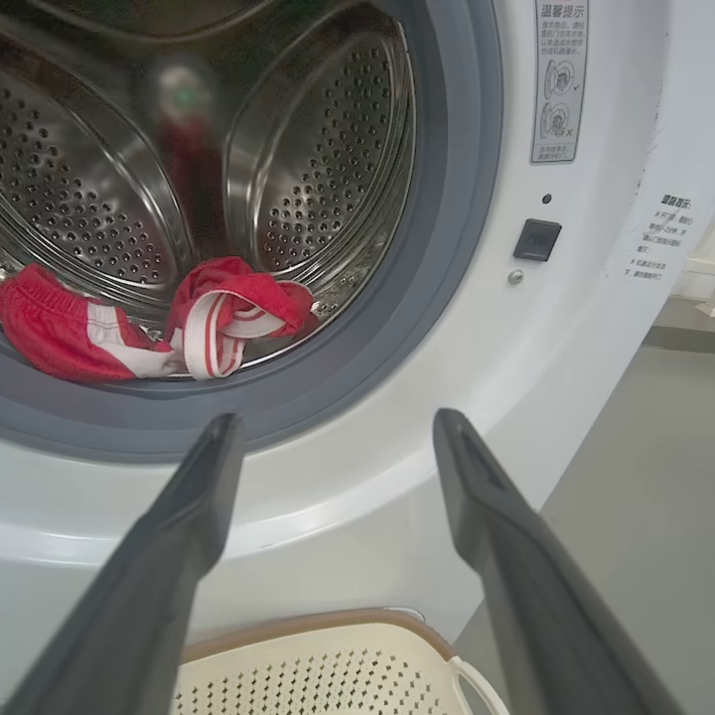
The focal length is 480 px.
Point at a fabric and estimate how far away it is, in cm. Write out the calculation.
Position in the image: (74, 334)
Edge pixels: (3, 327), (307, 315)
Span in pixels = √((307 − 3)² + (327 − 315)²) = 304 px
True span ≈ 19.2 cm
Depth = focal length × true span / span in pixels = 480 × 19.2 / 304 = 30.3 cm
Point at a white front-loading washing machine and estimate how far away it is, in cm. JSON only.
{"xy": [454, 157], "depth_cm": 22.8}
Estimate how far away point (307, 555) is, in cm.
35.8
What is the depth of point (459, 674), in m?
0.38
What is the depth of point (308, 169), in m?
0.49
